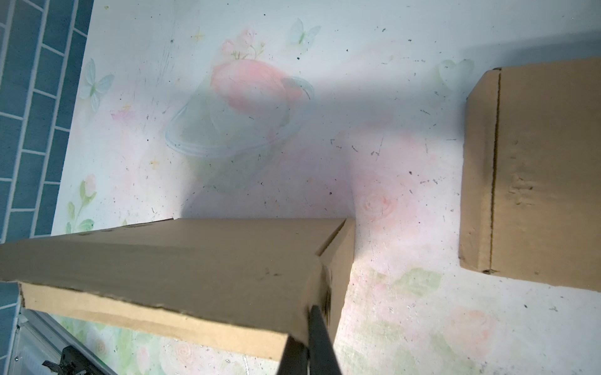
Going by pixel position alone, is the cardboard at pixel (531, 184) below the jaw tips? no
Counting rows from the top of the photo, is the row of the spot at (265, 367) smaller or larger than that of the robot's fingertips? larger
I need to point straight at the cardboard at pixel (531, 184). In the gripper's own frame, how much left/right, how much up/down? right: 18.0 centimeters, then up: 2.1 centimeters
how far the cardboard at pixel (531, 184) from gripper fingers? 20.2 centimeters
